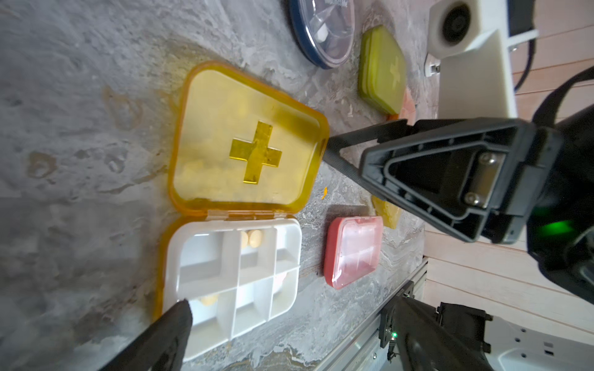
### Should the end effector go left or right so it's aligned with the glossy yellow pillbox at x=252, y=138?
left

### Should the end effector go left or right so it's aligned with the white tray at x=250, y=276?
left

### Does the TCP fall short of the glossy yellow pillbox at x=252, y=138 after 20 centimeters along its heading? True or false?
False

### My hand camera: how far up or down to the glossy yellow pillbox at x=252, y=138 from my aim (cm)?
5.4 up

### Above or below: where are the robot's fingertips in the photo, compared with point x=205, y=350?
Above

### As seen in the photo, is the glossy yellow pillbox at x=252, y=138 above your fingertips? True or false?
True

